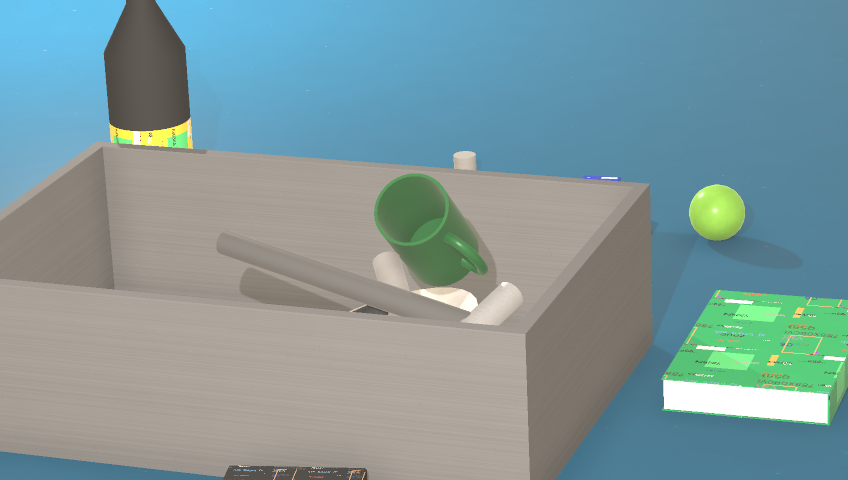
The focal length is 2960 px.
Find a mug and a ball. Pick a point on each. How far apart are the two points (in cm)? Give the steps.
Mug: at (427, 230), depth ≈ 285.7 cm
Ball: at (717, 212), depth ≈ 319.0 cm
Gap across the image ≈ 31.4 cm
Depth gap = 319.0 - 285.7 = 33.3 cm
Total distance = sqrt(gap across the image^2 + depth gap^2) = sqrt(31.4^2 + 33.3^2) = 45.8 cm
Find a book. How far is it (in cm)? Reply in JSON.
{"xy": [763, 359], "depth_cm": 282.6}
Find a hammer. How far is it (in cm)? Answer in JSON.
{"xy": [365, 286], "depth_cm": 273.2}
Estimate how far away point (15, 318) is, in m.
2.722
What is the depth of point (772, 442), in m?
2.725
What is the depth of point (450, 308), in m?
2.680
